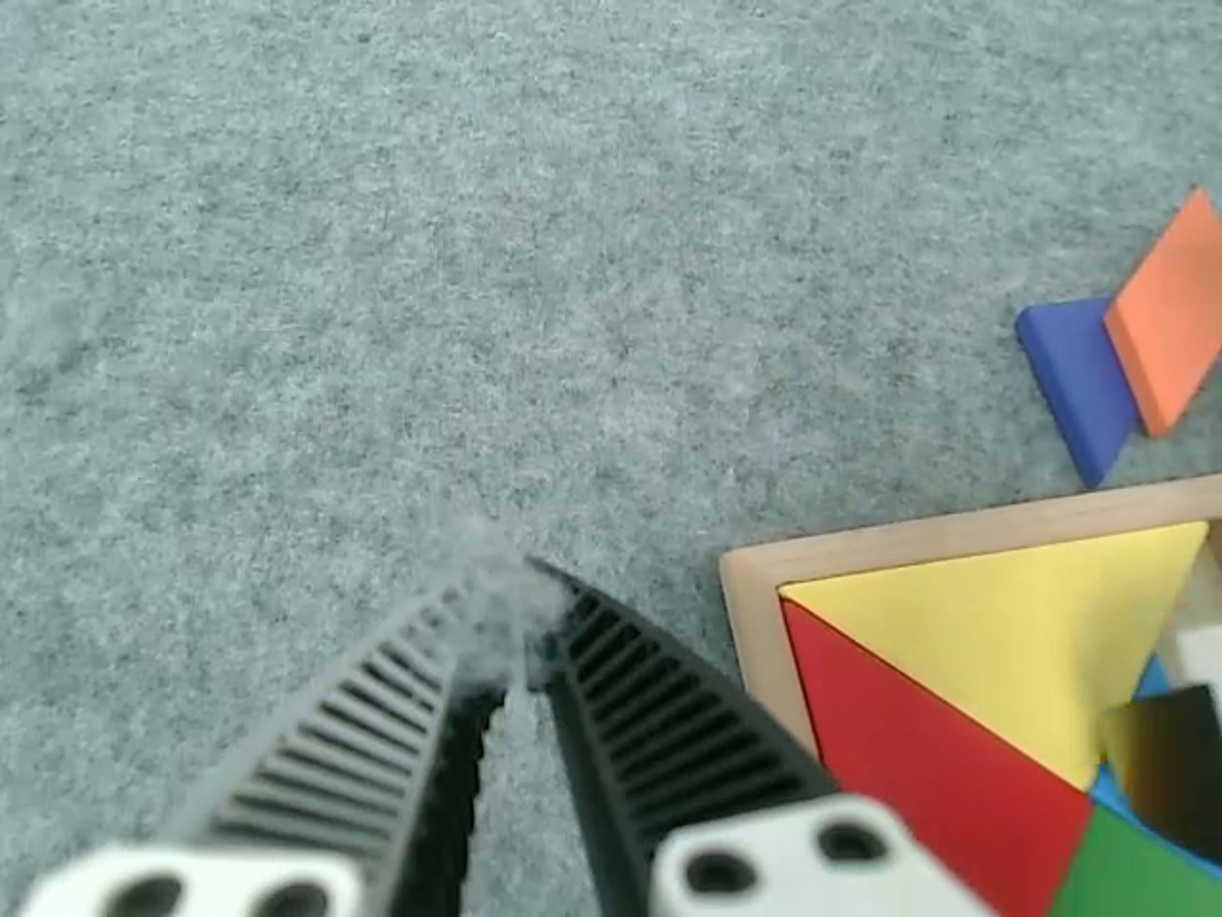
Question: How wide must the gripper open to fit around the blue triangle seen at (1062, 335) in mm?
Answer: 18 mm

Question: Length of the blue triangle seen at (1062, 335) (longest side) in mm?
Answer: Looks like 43 mm.

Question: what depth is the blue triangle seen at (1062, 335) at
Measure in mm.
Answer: I'd say 204 mm.

